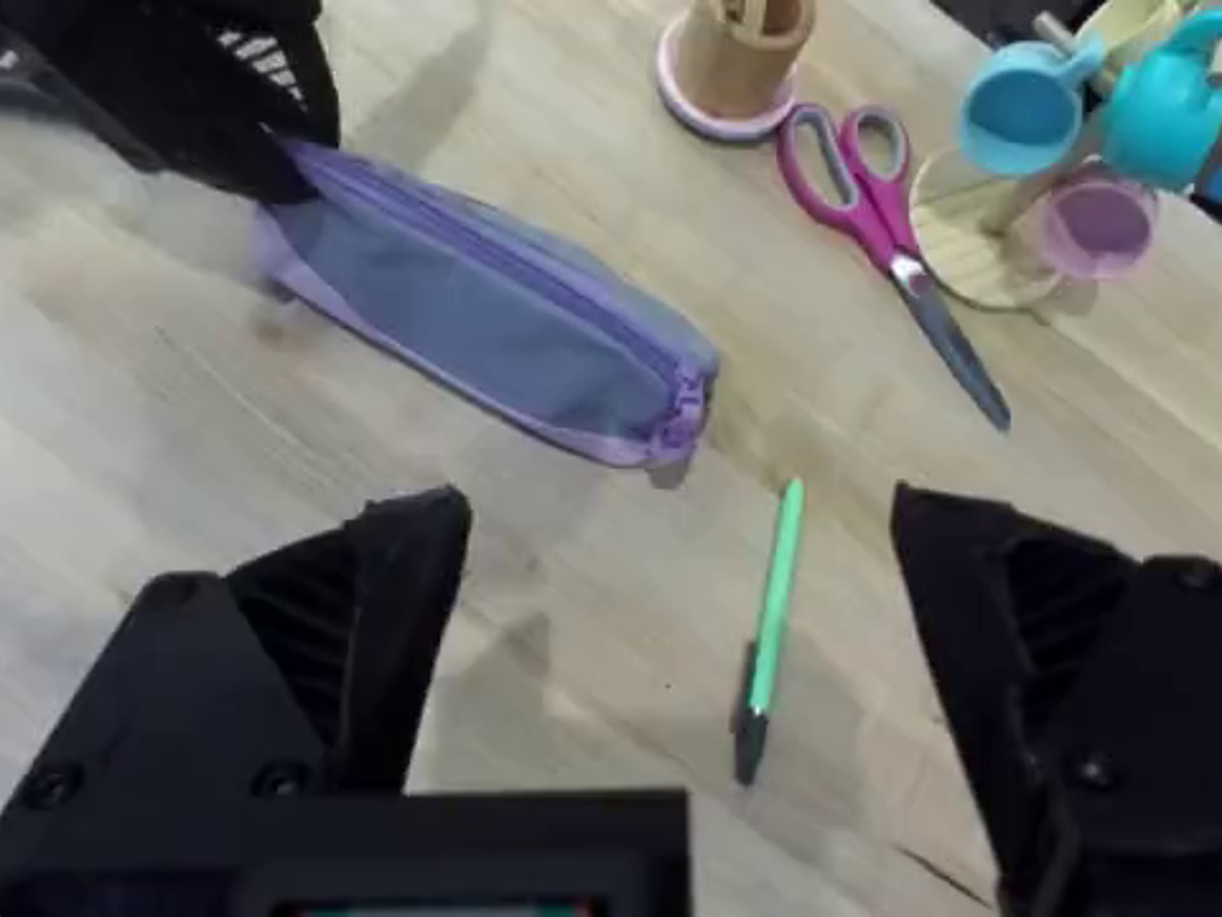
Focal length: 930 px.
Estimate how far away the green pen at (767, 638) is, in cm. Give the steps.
Actual span: about 14.4 cm
Opposite edges: (739, 781), (799, 481)
Span in the image = sqrt((799 - 739)^2 + (781 - 481)^2) = 306 px
Depth = focal length * actual span / span in the image = 930 * 14.4 / 306 = 43.8 cm
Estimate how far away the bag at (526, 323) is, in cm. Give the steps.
Actual span: about 18.5 cm
Opposite edges: (303, 201), (703, 421)
Span in the image = sqrt((703 - 303)^2 + (421 - 201)^2) = 457 px
Depth = focal length * actual span / span in the image = 930 * 18.5 / 457 = 37.6 cm
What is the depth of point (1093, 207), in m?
0.464
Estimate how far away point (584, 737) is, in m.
0.419
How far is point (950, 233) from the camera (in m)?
0.516
